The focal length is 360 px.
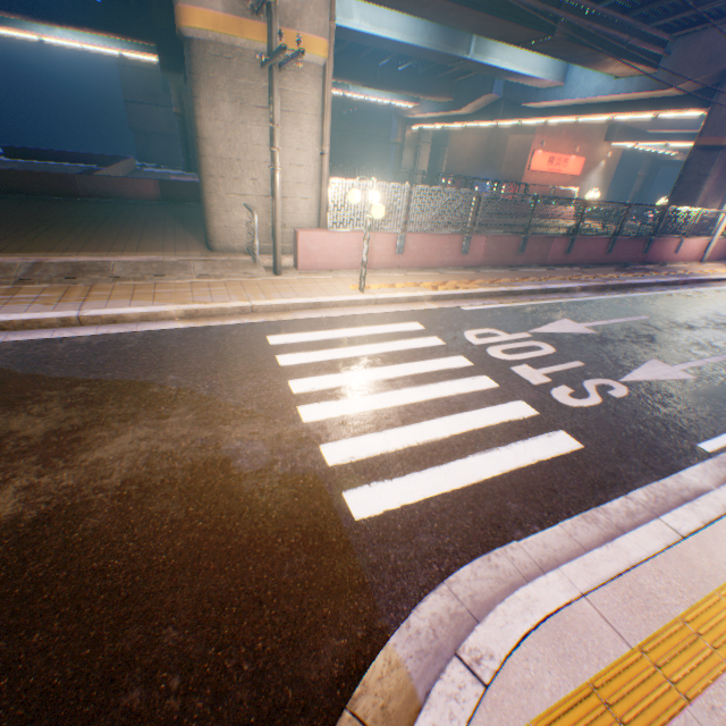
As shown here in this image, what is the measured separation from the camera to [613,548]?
123 inches

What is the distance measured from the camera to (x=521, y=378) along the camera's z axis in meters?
6.06

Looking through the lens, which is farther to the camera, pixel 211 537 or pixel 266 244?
pixel 266 244

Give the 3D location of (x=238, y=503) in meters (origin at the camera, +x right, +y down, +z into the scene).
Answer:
(-1.17, 1.32, 3.42)

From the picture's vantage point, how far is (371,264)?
10.2 metres

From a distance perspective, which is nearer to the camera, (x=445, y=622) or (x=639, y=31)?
(x=445, y=622)

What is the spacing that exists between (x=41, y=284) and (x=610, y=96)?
88.0 feet

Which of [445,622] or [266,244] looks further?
[266,244]

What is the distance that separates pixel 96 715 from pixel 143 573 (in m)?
0.83

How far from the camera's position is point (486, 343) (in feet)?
23.6

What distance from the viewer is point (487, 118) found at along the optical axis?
96.4ft

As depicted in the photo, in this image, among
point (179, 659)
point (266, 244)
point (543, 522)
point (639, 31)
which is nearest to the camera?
point (179, 659)

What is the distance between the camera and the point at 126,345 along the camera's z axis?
5.79m

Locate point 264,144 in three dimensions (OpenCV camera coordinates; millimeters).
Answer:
(-2456, -5466, 9086)

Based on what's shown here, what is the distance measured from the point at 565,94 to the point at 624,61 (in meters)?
5.55

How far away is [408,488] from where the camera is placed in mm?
3766

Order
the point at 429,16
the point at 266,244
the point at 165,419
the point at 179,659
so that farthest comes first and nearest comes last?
the point at 429,16 > the point at 266,244 > the point at 165,419 > the point at 179,659

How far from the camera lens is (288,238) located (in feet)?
34.2

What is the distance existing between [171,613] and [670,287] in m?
16.7

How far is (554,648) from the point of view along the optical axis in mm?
2410

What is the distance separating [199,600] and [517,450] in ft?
11.9

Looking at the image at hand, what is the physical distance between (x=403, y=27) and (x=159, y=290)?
1849 cm

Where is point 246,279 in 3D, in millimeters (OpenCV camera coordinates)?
(-2750, -1972, 8586)
